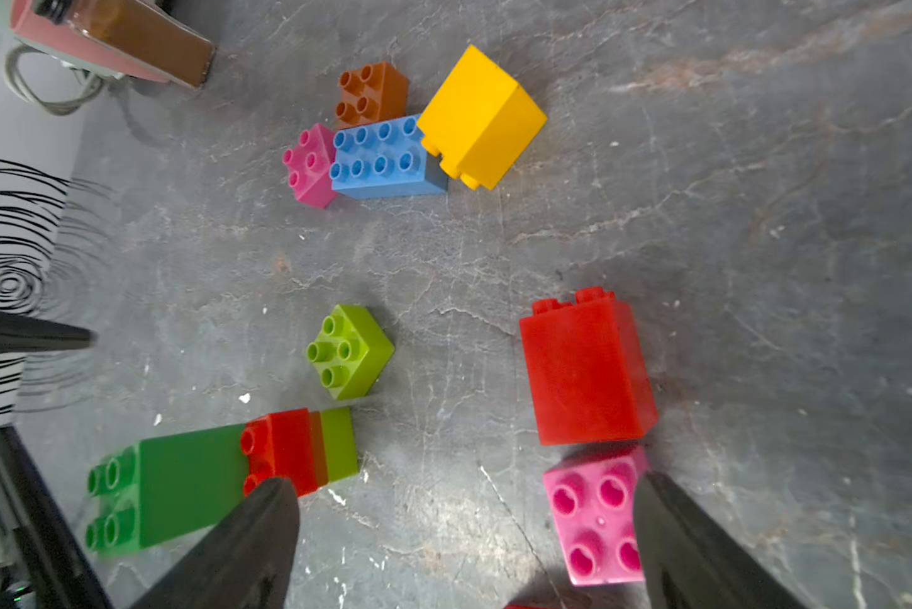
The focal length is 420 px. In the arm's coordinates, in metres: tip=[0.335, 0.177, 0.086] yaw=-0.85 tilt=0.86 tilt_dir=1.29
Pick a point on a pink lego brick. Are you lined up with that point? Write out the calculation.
Pink lego brick: pixel (591, 486)
Going straight down, the gripper lands at: (574, 444)
Error right in the image ≈ 0.011 m
Error up in the image ≈ -0.009 m
Image right, in the arm's axes = (cos(yaw), sin(yaw)) = (cos(-0.85), sin(-0.85)) = (0.660, -0.751)
Image up, in the arm's axes = (-sin(yaw), cos(yaw)) = (0.751, 0.660)
Move = error right · image right + error up · image up = 0.011 · (0.660, -0.751) + (-0.009) · (0.751, 0.660) = (0.001, -0.014) m
Goal = tip + move = (0.335, 0.177) + (0.001, -0.014) = (0.336, 0.163) m
Length of the move = √(0.001² + (-0.014)²) = 0.014 m
Lined up (within 0.02 m)? 0.014 < 0.02, so yes
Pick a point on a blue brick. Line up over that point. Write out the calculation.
Blue brick: pixel (382, 164)
Going straight down, the gripper lands at: (574, 444)
Error right in the image ≈ -0.083 m
Error up in the image ≈ 0.116 m
Image right, in the arm's axes = (cos(yaw), sin(yaw)) = (cos(-0.85), sin(-0.85)) = (0.660, -0.751)
Image up, in the arm's axes = (-sin(yaw), cos(yaw)) = (0.751, 0.660)
Move = error right · image right + error up · image up = -0.083 · (0.660, -0.751) + 0.116 · (0.751, 0.660) = (0.032, 0.139) m
Goal = tip + move = (0.335, 0.177) + (0.032, 0.139) = (0.367, 0.316) m
Length of the move = √(0.032² + 0.139²) = 0.143 m
Already lined up (within 0.02 m)? 0.143 ≥ 0.02, so no
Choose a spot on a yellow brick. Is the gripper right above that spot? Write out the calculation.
Yellow brick: pixel (482, 119)
Going straight down, the gripper lands at: (574, 444)
Error right in the image ≈ -0.020 m
Error up in the image ≈ 0.113 m
Image right, in the arm's axes = (cos(yaw), sin(yaw)) = (cos(-0.85), sin(-0.85)) = (0.660, -0.751)
Image up, in the arm's axes = (-sin(yaw), cos(yaw)) = (0.751, 0.660)
Move = error right · image right + error up · image up = -0.020 · (0.660, -0.751) + 0.113 · (0.751, 0.660) = (0.072, 0.090) m
Goal = tip + move = (0.335, 0.177) + (0.072, 0.090) = (0.407, 0.267) m
Length of the move = √(0.072² + 0.090²) = 0.115 m
Lined up (within 0.02 m)? 0.115 ≥ 0.02, so no
